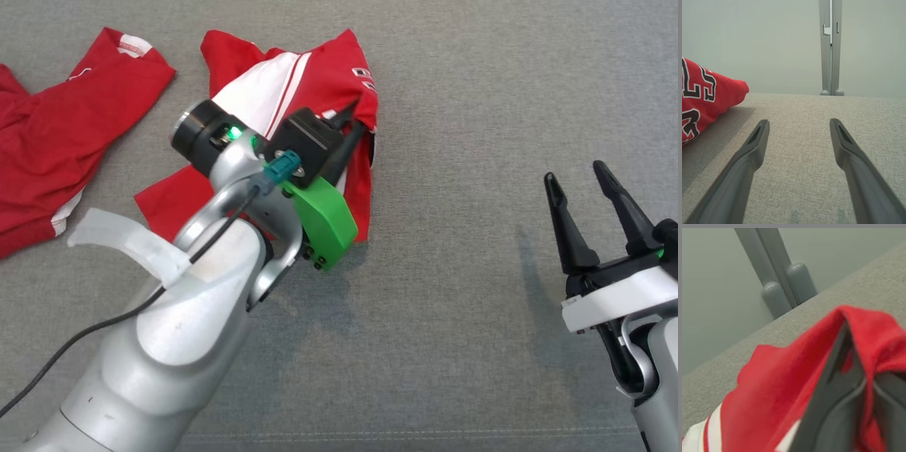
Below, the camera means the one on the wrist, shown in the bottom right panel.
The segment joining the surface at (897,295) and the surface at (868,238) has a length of 39cm.
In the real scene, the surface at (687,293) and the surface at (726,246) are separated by 9cm, point to point.
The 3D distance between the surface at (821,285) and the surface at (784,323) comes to 34cm.
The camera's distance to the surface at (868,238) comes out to 69cm.
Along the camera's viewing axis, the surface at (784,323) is 39cm out.
